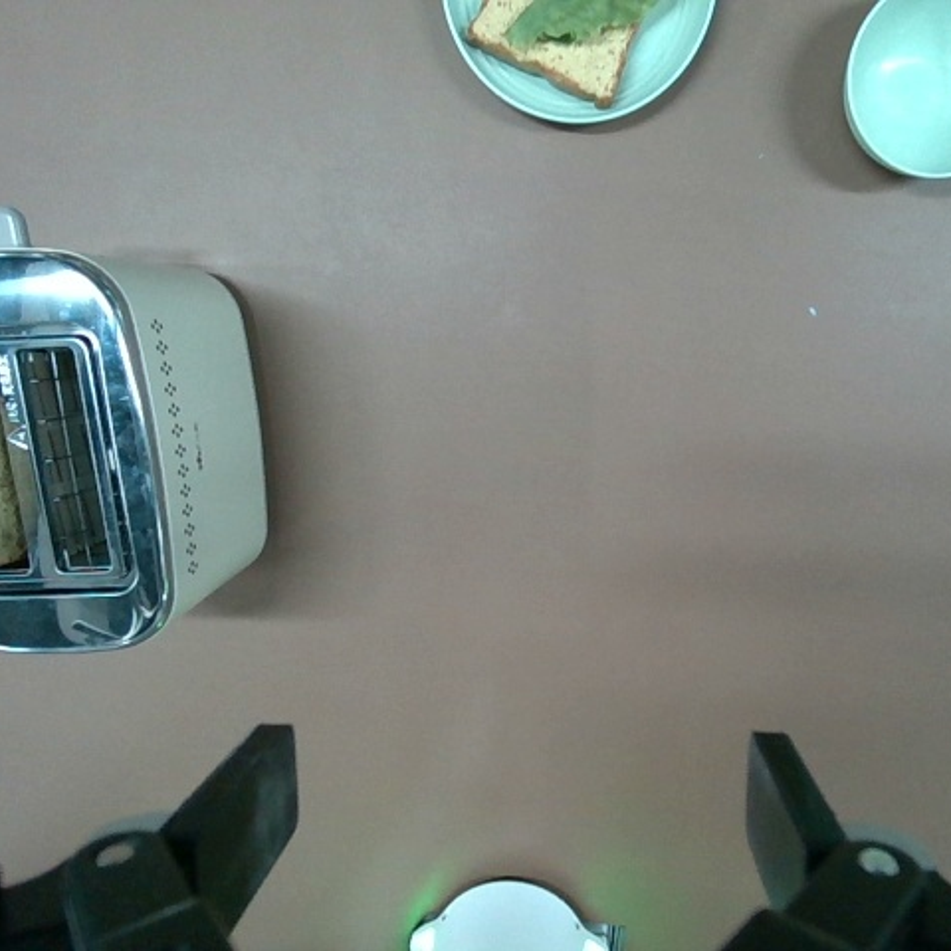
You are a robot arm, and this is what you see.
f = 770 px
The toaster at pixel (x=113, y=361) lies ahead of the gripper tips, along the gripper axis, by 29.3 cm.
The horizontal offset in the image from the tool tip to the toaster is 25.8 cm left.
